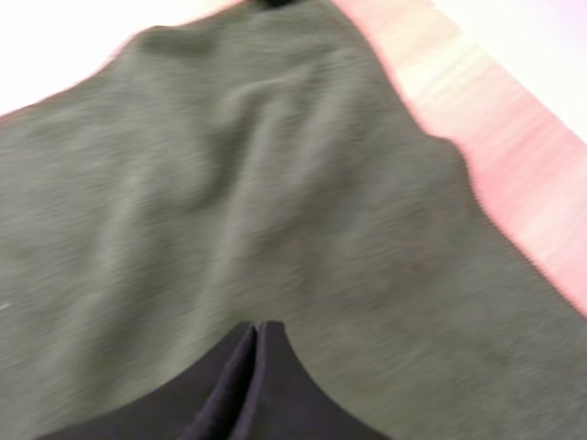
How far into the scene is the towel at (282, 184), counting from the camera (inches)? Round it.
Approximately 9 inches

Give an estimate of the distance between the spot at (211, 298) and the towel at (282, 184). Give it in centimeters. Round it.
Approximately 7 centimeters

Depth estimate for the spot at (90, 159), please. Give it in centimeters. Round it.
Approximately 24 centimeters

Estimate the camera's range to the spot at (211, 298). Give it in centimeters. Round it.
Approximately 21 centimeters

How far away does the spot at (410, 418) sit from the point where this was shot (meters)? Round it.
Approximately 0.19 meters

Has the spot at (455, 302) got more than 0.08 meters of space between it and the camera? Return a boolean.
True

